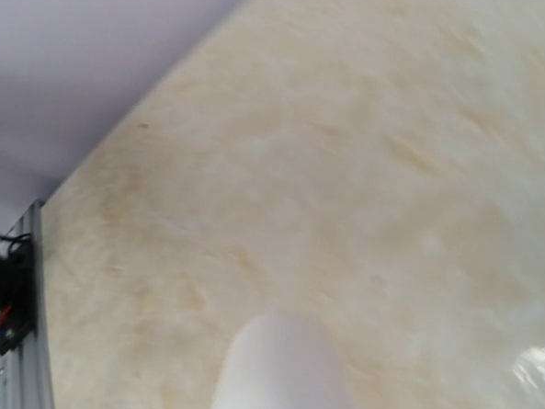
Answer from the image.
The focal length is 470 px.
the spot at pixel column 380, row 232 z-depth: 30.2 cm
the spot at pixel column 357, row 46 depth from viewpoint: 45.1 cm
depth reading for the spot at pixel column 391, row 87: 38.2 cm
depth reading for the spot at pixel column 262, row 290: 33.2 cm
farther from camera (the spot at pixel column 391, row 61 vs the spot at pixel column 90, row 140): the spot at pixel column 90, row 140
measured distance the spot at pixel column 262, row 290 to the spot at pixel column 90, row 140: 54.8 cm
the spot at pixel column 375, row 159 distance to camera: 34.4 cm
